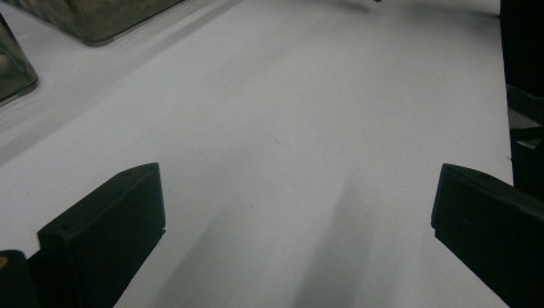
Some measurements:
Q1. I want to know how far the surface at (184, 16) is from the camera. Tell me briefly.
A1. Relative to the camera, the surface at (184, 16) sits at a depth of 215 millimeters.

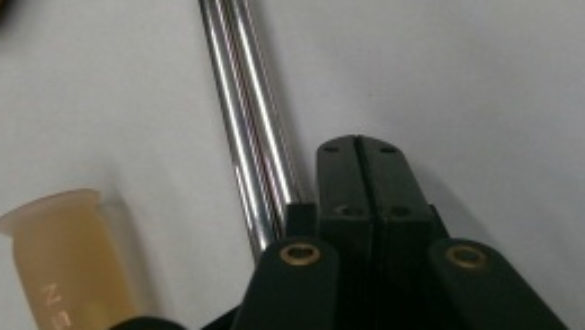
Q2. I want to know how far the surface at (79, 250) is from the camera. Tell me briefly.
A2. Relative to the camera, the surface at (79, 250) sits at a depth of 101 millimeters.

